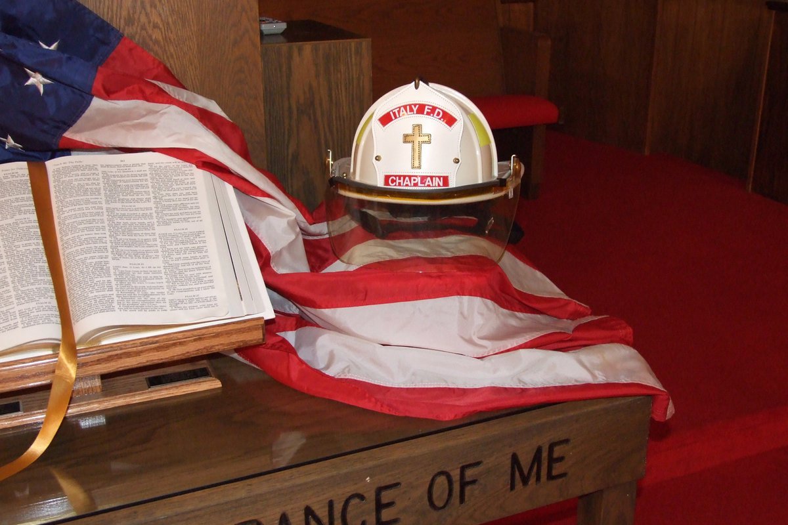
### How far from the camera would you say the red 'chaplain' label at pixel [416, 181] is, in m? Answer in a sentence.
Seen from the camera, the red 'chaplain' label at pixel [416, 181] lies at a depth of 1.82 m.

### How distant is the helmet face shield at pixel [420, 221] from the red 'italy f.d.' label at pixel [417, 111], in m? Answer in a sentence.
Taking depth into account, the red 'italy f.d.' label at pixel [417, 111] and the helmet face shield at pixel [420, 221] are 0.17 m apart.

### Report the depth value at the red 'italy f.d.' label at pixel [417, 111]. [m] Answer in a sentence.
In this image, the depth of the red 'italy f.d.' label at pixel [417, 111] is roughly 1.81 m.

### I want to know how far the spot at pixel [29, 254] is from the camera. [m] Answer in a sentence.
Along the camera's viewing axis, the spot at pixel [29, 254] is 1.64 m out.

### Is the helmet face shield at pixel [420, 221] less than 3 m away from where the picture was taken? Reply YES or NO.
YES

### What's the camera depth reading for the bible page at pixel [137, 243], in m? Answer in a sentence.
In this image, the depth of the bible page at pixel [137, 243] is roughly 1.66 m.

